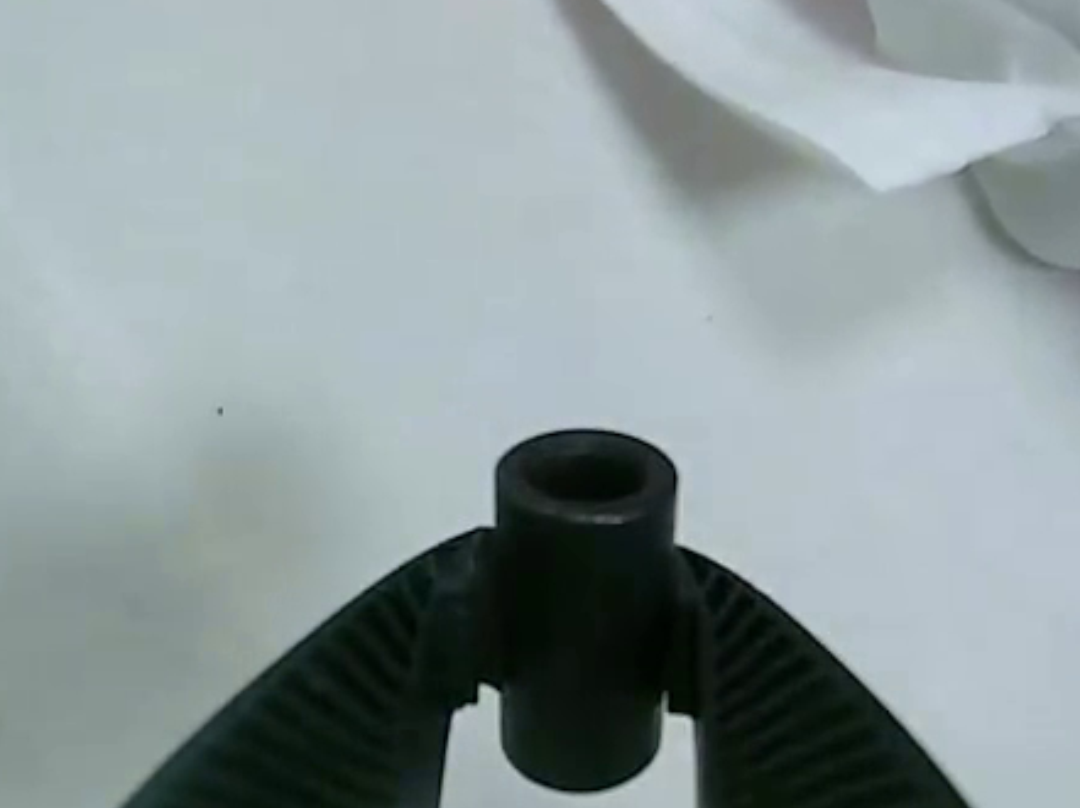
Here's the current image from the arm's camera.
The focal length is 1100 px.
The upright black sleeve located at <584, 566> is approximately 0.02 m in width.
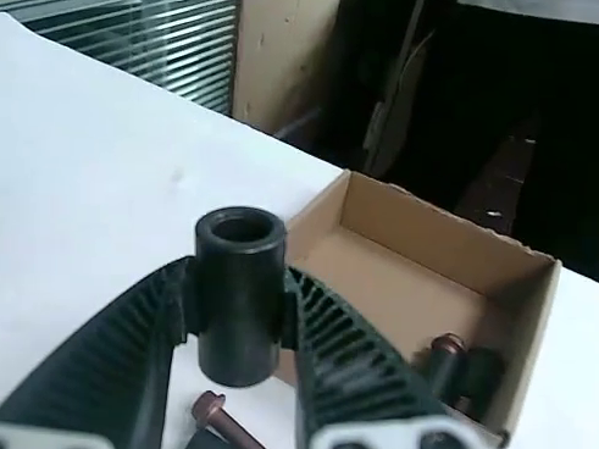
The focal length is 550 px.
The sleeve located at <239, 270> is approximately 0.02 m in width.
